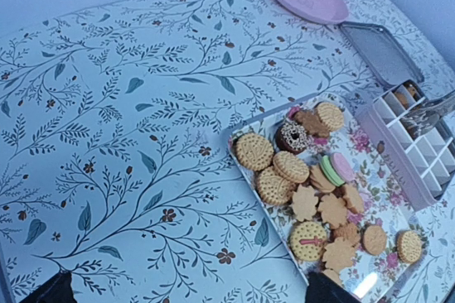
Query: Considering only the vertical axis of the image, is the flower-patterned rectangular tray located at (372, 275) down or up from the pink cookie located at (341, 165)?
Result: down
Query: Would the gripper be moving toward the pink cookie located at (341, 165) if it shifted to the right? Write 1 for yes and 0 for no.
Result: 1
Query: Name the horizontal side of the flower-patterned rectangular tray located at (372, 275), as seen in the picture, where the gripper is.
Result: left
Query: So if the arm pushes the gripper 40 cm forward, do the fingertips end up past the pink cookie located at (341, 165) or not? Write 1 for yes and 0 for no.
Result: 1
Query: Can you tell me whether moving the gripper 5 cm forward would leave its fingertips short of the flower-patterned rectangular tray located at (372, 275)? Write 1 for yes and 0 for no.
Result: 1
